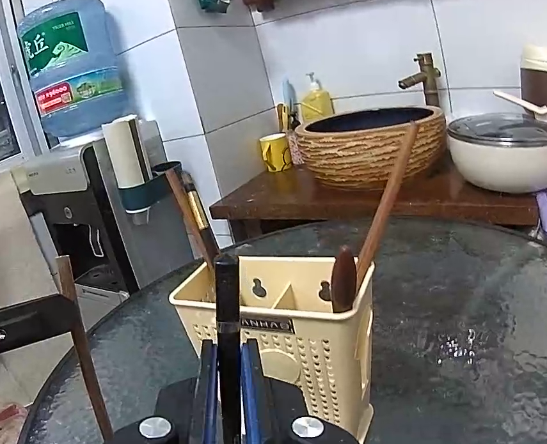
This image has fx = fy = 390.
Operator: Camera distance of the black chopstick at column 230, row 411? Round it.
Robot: 0.11 meters.
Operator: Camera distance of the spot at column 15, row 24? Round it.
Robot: 0.96 meters.
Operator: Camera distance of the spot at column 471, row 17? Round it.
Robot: 0.92 meters.
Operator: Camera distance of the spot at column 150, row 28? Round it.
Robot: 0.95 meters.
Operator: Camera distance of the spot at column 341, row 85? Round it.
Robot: 1.20 meters.
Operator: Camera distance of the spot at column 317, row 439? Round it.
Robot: 0.07 meters.
